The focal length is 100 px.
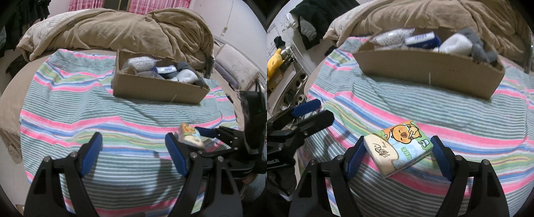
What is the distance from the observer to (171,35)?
0.44 metres

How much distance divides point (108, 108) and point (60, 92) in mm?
137

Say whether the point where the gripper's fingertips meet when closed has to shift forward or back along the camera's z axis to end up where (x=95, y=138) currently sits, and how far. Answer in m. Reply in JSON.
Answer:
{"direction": "back", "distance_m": 0.030}

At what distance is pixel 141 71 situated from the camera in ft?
0.70

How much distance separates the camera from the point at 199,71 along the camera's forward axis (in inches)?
23.88

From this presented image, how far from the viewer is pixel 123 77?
174mm

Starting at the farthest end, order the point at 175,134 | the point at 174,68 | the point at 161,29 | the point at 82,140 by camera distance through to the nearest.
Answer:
the point at 161,29, the point at 174,68, the point at 175,134, the point at 82,140

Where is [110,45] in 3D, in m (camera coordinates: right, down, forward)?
(-0.110, -0.309, 0.427)

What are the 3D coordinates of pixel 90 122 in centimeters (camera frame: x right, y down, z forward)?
(-7.4, 2.5, 16.9)

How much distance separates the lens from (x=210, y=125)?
0.23m

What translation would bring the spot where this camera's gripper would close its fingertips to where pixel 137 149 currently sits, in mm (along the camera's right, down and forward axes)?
(7, 24, 7)

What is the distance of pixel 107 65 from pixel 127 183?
0.32m

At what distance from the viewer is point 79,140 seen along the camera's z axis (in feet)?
0.43

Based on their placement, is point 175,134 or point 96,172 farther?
point 175,134

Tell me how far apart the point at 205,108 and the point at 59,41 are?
2.304 feet

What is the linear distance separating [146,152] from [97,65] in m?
0.30

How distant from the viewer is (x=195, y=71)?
0.28 metres

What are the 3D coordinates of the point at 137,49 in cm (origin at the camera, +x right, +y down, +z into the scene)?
(2.2, -29.7, 45.7)

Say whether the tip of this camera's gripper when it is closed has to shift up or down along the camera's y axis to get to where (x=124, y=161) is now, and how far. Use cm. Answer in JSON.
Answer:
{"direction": "down", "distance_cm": 2.6}

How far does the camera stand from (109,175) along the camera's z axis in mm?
94

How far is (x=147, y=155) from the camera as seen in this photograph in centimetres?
13.2

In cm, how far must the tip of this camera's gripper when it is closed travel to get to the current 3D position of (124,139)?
2.3

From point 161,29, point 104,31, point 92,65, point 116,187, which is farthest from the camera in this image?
point 161,29

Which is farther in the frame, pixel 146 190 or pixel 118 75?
pixel 118 75

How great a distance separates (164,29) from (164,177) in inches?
25.63

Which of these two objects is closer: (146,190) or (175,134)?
(146,190)

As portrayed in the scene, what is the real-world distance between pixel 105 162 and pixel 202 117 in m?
0.27
